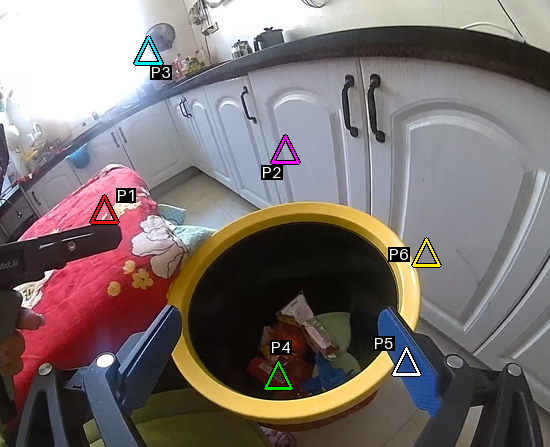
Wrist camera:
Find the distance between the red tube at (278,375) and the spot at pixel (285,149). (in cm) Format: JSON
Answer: {"estimate_cm": 59.0}
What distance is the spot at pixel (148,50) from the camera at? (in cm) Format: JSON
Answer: {"estimate_cm": 162.8}
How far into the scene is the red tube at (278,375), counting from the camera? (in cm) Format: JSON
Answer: {"estimate_cm": 30.6}
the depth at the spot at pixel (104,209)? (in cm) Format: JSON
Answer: {"estimate_cm": 39.6}
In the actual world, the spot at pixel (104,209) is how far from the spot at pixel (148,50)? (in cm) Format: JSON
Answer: {"estimate_cm": 216.2}
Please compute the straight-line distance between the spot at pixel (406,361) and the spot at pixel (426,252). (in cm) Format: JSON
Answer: {"estimate_cm": 45.4}
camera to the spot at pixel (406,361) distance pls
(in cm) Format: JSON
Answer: {"estimate_cm": 7.4}
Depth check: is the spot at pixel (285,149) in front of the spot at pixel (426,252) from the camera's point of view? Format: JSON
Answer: {"estimate": false}
